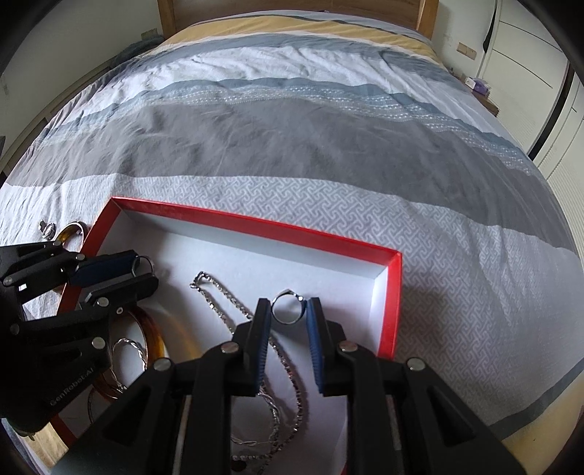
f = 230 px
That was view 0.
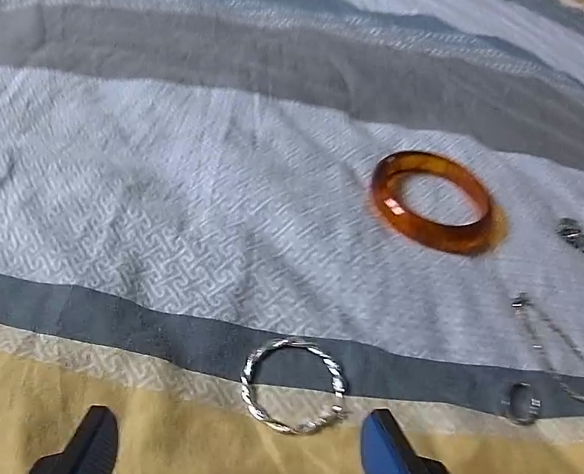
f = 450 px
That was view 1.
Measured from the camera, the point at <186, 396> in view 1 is 155 mm away.
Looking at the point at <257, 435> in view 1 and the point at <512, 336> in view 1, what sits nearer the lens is the point at <257, 435> in view 1.
